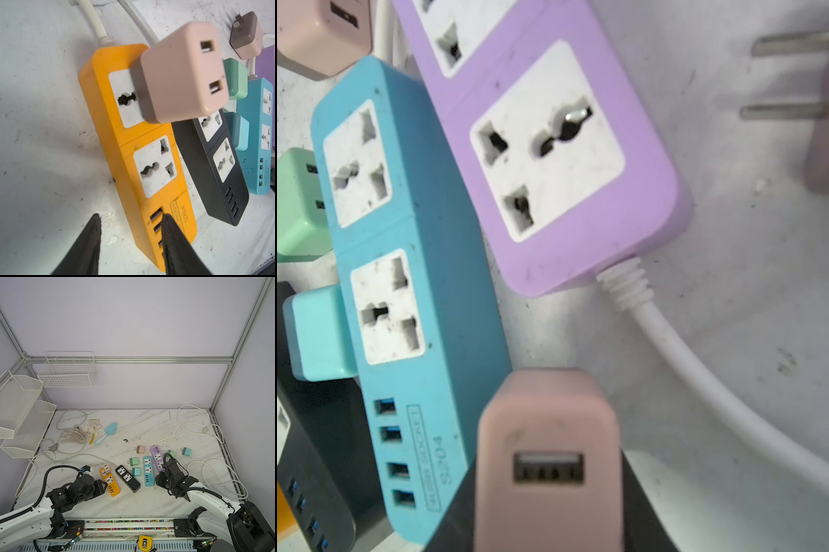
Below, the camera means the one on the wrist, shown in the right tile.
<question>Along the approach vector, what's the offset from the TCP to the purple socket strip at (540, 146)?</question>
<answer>Around 2.4cm</answer>
